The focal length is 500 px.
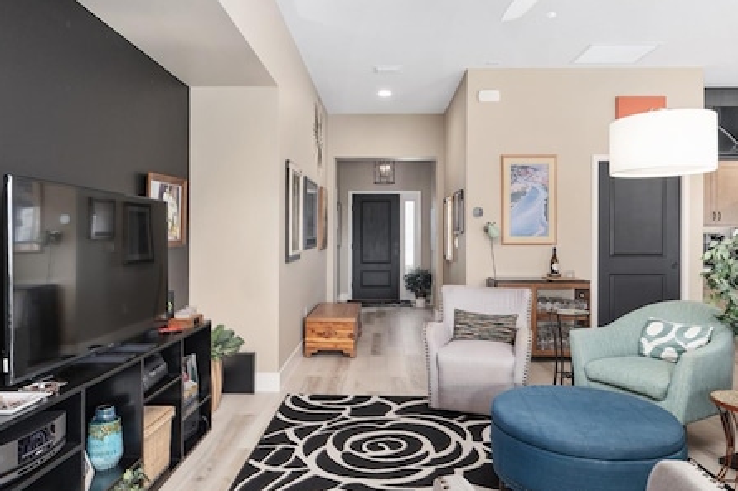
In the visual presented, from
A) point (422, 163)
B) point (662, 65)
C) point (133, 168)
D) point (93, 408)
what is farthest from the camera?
point (422, 163)

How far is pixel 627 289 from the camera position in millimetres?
4990

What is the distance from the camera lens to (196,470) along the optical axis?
267cm

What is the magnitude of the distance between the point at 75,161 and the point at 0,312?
0.82 meters

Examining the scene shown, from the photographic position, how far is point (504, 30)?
13.4ft

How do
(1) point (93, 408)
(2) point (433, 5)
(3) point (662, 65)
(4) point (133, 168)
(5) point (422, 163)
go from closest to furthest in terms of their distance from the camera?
(1) point (93, 408), (4) point (133, 168), (2) point (433, 5), (3) point (662, 65), (5) point (422, 163)

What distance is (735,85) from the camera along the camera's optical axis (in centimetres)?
556

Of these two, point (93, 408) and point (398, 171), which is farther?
point (398, 171)

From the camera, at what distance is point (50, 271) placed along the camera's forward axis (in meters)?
1.81

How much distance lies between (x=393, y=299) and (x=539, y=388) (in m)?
6.65

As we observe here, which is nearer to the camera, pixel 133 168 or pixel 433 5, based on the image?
pixel 133 168

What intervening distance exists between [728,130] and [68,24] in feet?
21.4

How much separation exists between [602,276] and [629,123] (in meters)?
2.90

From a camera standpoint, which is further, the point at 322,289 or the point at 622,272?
the point at 322,289

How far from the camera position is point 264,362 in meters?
3.93

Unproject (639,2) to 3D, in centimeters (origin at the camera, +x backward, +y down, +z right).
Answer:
(-355, -177, 197)

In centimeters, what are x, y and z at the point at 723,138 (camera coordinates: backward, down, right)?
(-567, -124, 409)

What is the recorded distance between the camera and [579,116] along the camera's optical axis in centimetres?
497

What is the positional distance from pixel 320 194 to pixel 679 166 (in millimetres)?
4371

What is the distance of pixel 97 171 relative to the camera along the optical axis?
2632mm

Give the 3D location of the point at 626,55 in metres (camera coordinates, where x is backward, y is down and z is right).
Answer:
(-4.60, -1.78, 2.41)

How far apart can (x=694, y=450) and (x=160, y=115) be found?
3.91 m

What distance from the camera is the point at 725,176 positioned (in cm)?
558
